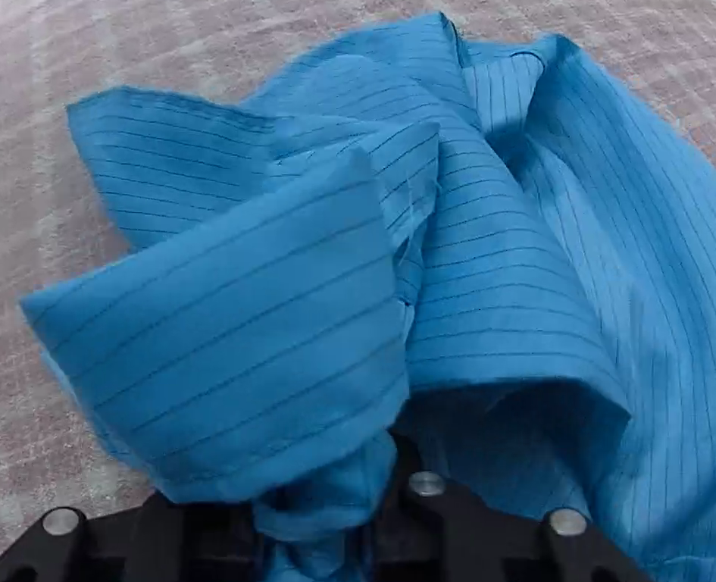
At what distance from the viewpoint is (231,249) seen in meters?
0.07

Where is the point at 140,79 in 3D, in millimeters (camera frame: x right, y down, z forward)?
(-117, -115, 215)

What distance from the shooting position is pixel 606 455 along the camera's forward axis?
11.4 centimetres

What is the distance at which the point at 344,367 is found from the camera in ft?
0.24

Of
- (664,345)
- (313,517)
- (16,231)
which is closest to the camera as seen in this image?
(313,517)

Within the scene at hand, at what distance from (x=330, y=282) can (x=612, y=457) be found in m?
0.10

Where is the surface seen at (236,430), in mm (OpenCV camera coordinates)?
(-19, 23, 72)

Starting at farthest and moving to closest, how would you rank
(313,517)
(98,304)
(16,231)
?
(16,231) → (313,517) → (98,304)

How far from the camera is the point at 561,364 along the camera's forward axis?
0.325 ft

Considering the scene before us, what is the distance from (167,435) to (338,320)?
0.110 feet

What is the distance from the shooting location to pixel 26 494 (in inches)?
5.39

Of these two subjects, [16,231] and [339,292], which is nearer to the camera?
[339,292]

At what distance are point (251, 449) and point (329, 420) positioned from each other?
1.4cm

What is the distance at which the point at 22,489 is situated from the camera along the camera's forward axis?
0.451ft

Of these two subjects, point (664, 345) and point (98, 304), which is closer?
point (98, 304)

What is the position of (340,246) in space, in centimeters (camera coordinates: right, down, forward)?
(-0.3, -0.7, 7.2)

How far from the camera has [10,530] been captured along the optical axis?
13.0 centimetres

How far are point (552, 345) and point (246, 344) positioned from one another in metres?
0.07

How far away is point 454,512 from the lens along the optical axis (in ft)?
0.25

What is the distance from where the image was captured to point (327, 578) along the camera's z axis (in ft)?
0.26

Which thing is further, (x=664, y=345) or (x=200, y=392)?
(x=664, y=345)
